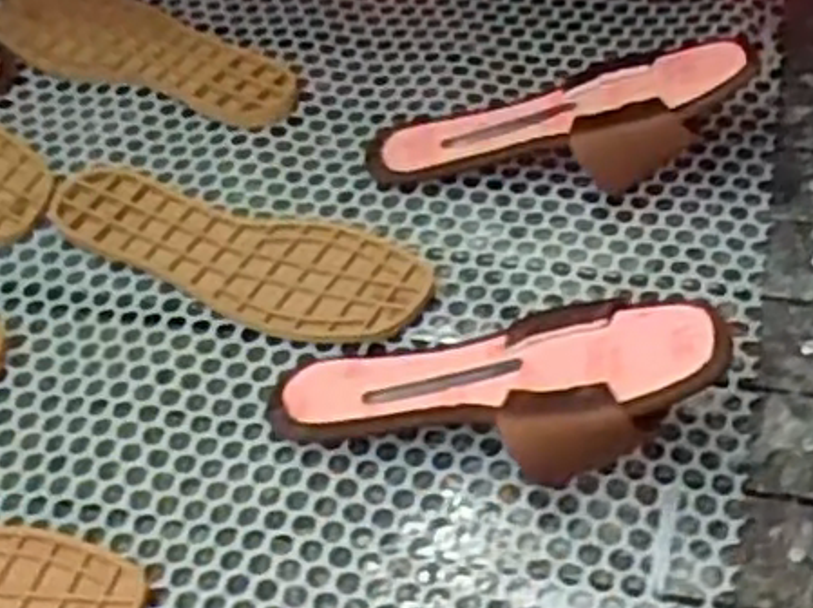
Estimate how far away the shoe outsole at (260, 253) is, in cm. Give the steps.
Edges: (49, 209), (426, 304)
True size: about 23.6 cm
Apparent size = sqrt((426 - 49)^2 + (304 - 209)^2) = 389 px
Focal length: about 1120 px
Depth = focal length * true size / apparent size = 1120 * 23.6 / 389 = 67.9 cm
